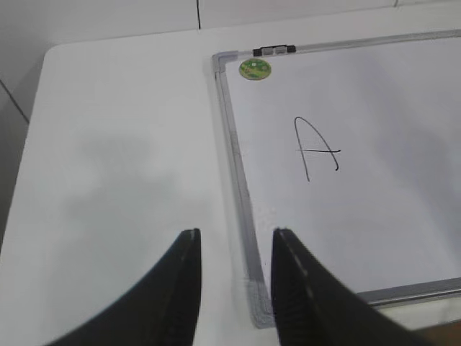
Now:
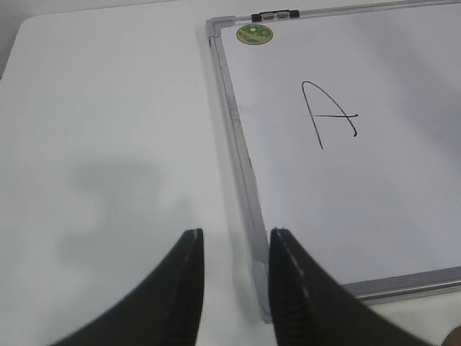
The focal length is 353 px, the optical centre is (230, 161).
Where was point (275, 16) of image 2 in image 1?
[274, 51]
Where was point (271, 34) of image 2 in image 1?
[269, 70]
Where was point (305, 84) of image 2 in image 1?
[298, 120]
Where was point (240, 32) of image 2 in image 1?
[242, 66]
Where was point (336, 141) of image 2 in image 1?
[321, 175]
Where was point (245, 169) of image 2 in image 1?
[244, 199]
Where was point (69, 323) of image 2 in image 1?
hidden
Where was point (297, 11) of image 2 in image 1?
[293, 46]
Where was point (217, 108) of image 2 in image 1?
[221, 141]
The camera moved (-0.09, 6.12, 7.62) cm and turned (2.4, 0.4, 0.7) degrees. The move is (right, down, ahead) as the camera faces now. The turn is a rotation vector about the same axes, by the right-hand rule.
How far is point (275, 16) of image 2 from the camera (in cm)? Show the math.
Match in image 1: (274, 51)
Lens distortion: small
With the camera's turn undone = (274, 51) rotated by (-2.4, -0.4, -0.7) degrees = (270, 67)
Parallax in y = 67 − 16 = 51 px
Pixels from centre = 67 − 161 = -94 px
Depth = (focal length × move down − pixels from centre × move ahead) / parallax = (353 × 6.12 − (-94) × 7.62) / 51 = (2160.36 − (-716.28)) / 51 = 2876.64 / 51 = 56.4 cm
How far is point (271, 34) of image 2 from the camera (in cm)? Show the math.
Match in image 1: (269, 70)
Lens distortion: small
With the camera's turn undone = (269, 70) rotated by (-2.4, -0.4, -0.7) degrees = (265, 85)
Parallax in y = 85 − 34 = 51 px
Pixels from centre = 85 − 161 = -76 px
Depth = (focal length × move down − pixels from centre × move ahead) / parallax = (353 × 6.12 − (-76) × 7.62) / 51 = (2160.36 − (-579.12)) / 51 = 2739.48 / 51 = 53.7 cm
